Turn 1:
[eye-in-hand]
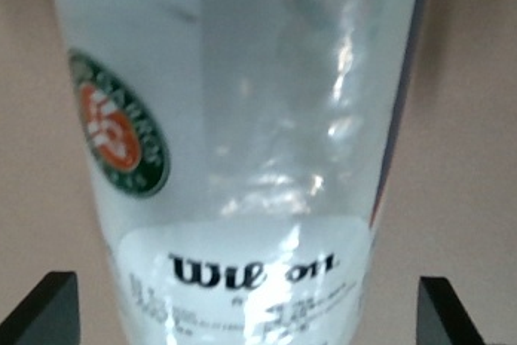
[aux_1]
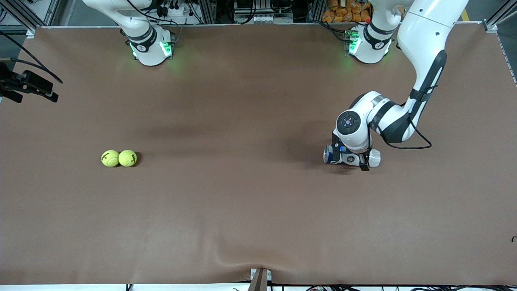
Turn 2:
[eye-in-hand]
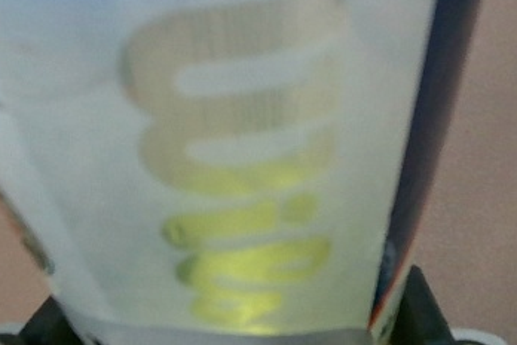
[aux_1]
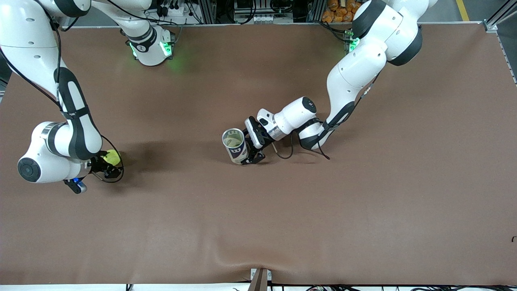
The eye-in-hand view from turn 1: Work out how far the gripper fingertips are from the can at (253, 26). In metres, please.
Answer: About 0.108 meters from the can at (253, 26).
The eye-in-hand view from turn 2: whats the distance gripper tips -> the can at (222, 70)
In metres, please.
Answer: 0.117 meters away.
